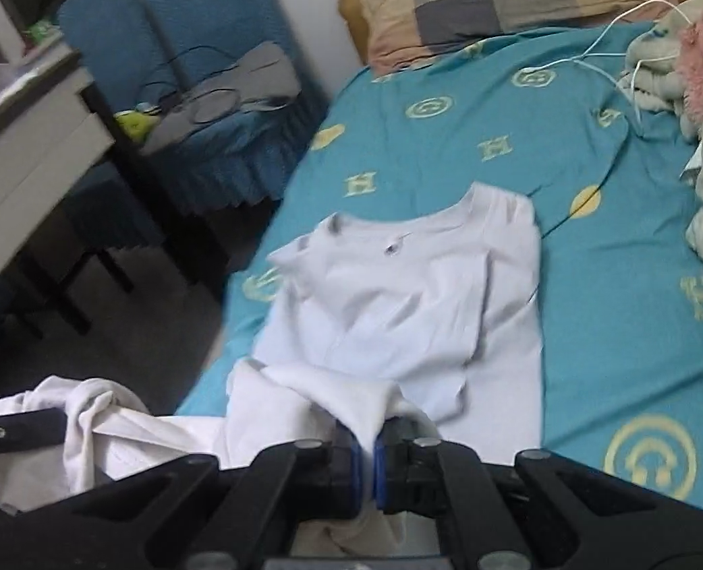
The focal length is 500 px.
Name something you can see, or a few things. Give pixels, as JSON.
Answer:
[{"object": "white cable", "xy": [614, 52]}]

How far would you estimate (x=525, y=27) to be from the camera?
2.810ft

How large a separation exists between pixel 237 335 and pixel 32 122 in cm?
53.4

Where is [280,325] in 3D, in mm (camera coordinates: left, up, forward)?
(75, -42, 528)

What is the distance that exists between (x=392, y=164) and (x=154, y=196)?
0.523 meters

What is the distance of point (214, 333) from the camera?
1.287 meters

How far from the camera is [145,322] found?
1.459 meters

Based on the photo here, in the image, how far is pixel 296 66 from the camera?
1.335 metres

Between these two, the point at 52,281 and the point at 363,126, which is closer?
the point at 363,126

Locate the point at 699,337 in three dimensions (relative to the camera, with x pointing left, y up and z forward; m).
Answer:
(-0.309, -0.044, 0.367)

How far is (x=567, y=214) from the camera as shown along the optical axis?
0.515 meters

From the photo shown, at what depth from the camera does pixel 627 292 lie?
421 mm

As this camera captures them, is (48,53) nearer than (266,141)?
No

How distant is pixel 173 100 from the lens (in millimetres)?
1324

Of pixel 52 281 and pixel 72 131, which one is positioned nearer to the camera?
pixel 72 131

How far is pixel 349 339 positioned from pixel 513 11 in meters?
0.785

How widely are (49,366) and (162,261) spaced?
1.862 ft

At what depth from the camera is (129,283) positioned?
5.284ft
